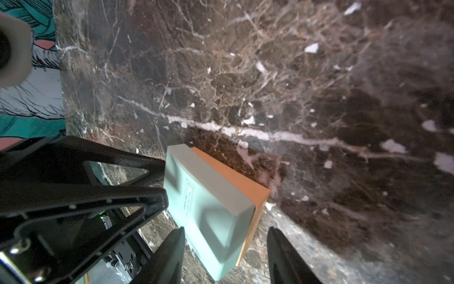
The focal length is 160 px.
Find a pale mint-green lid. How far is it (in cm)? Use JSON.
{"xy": [204, 209], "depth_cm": 9.8}
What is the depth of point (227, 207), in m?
0.085
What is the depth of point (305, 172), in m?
0.098
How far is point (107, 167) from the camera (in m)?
0.281
